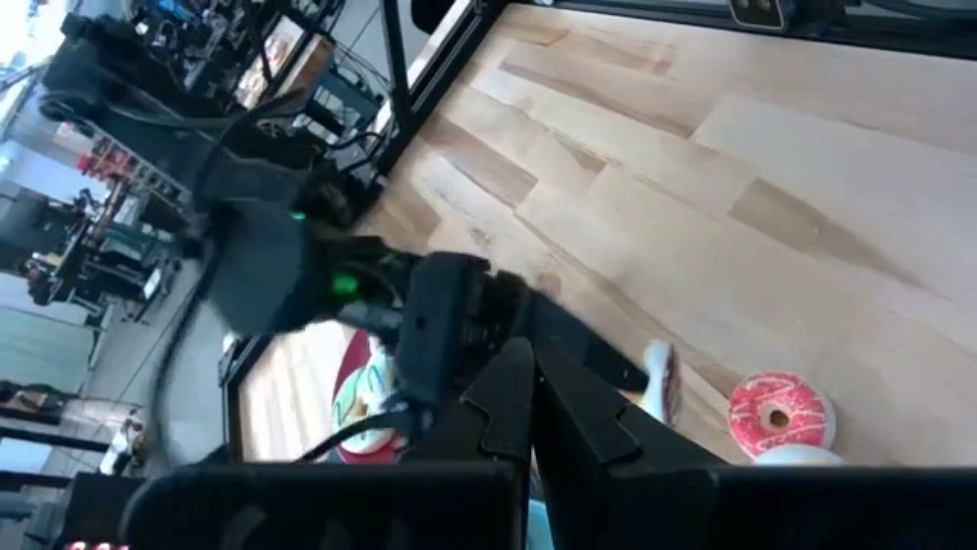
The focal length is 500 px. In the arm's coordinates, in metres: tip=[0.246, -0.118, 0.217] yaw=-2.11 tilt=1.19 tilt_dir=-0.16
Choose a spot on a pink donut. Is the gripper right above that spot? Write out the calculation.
Pink donut: pixel (782, 413)
Where the gripper would land: (823, 533)
Error right in the picture ≈ 0.006 m (measured in the arm's xy plane; from this camera angle, the point appears left of the landing spot)
Error up in the picture ≈ 0.052 m
Picture right, in the arm's axes = (cos(yaw), sin(yaw)) = (cos(-2.11), sin(-2.11)) = (-0.513, -0.858)
Picture up, in the arm's axes = (-sin(yaw), cos(yaw)) = (0.858, -0.513)
Move = error right · picture right + error up · picture up = 0.006 · (-0.513, -0.858) + 0.052 · (0.858, -0.513) = (0.042, -0.032) m
Target = tip + move = (0.246, -0.118) + (0.042, -0.032) = (0.288, -0.150) m
Length of the move = √(0.042² + (-0.032)²) = 0.053 m
Lined up (within 0.02 m)? 0.053 ≥ 0.02, so no
